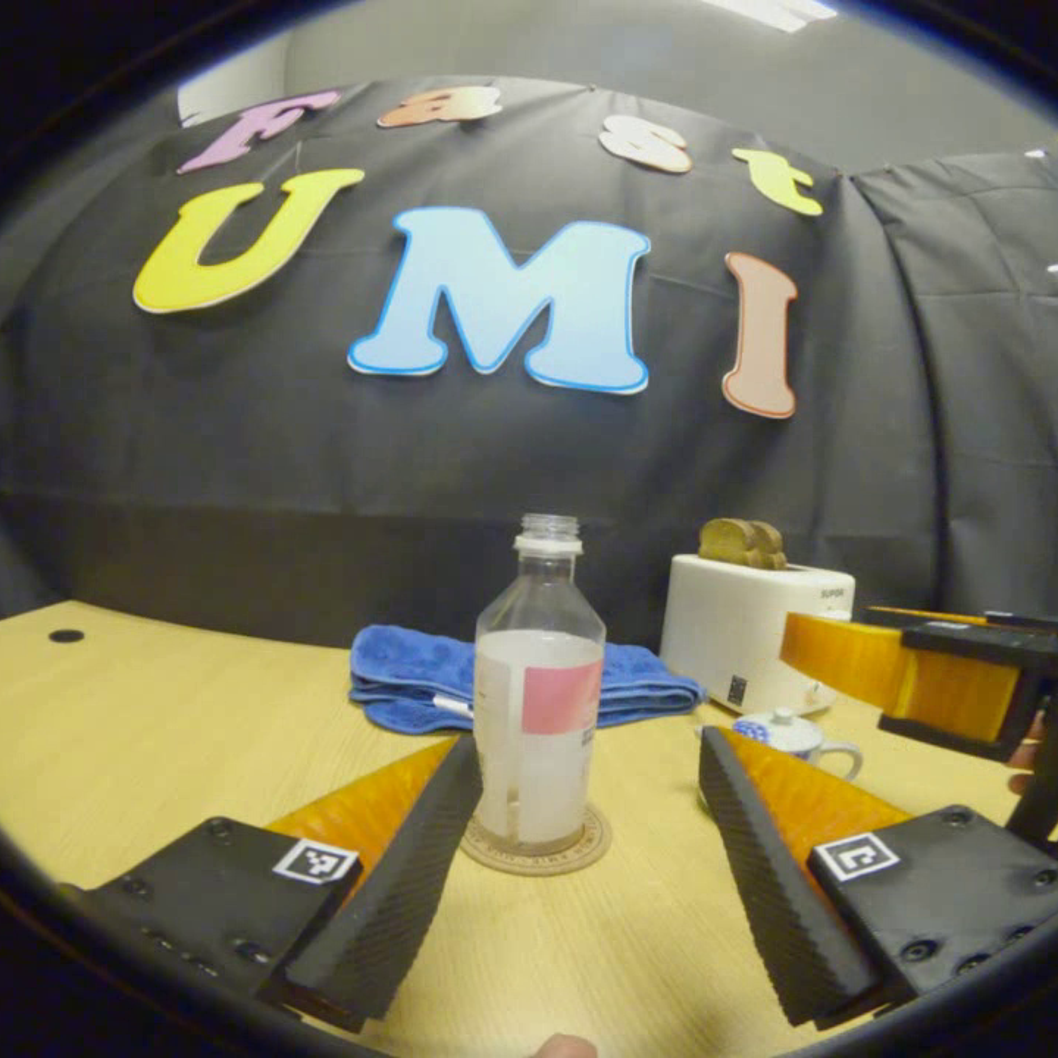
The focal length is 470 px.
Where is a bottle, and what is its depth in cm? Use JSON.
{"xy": [538, 704], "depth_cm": 19.2}
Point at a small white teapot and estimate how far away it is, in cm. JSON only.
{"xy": [803, 736], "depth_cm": 24.3}
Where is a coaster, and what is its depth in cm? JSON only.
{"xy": [538, 850], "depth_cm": 20.6}
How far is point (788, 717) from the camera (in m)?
0.263
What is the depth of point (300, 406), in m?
0.477
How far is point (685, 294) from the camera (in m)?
0.612
